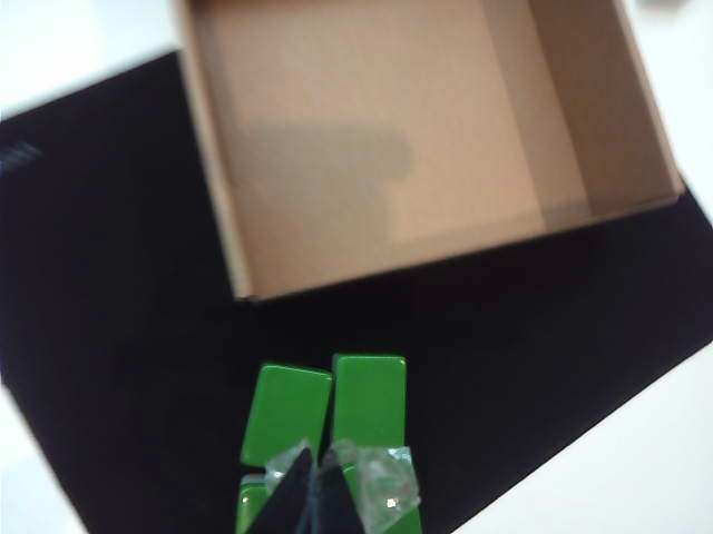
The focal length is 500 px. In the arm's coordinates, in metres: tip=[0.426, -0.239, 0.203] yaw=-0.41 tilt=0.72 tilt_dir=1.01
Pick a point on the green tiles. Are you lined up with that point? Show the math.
Green tiles: at (368, 402)
Where the gripper would land if lowered vertically: (303, 415)
Gap right in the picture ≈ 0.029 m
Gap up in the picture ≈ 0.006 m
Picture right, in the arm's axes = (cos(yaw), sin(yaw)) = (cos(-0.41), sin(-0.41)) = (0.917, -0.399)
Picture up, in the arm's axes = (-sin(yaw), cos(yaw)) = (0.399, 0.917)
Move = gap right × picture right + gap up × picture up = 0.029 × (0.917, -0.399) + 0.006 × (0.399, 0.917) = (0.029, -0.006) m
Target = tip + move = (0.426, -0.239) + (0.029, -0.006) = (0.455, -0.245) m
Distance to move = √(0.029² + (-0.006)²) = 0.030 m
Lined up (within 0.02 m)? 0.030 ≥ 0.02, so no
